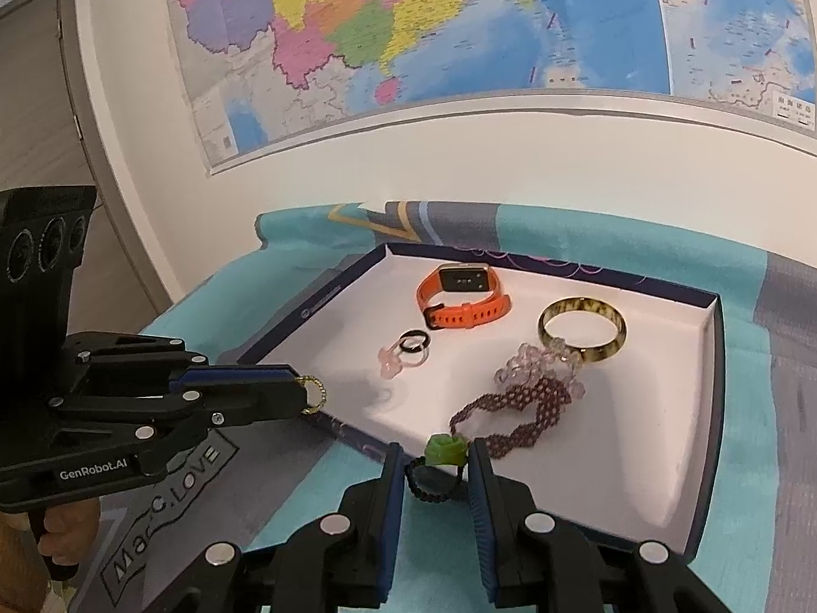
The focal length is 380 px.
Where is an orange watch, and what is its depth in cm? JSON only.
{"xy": [463, 277], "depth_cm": 30.0}
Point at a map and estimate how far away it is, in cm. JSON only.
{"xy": [289, 50], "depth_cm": 33.3}
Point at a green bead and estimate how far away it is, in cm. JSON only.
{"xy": [443, 450], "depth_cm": 12.5}
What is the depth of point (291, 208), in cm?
53.6
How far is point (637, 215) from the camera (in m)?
0.276
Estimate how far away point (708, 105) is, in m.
0.178
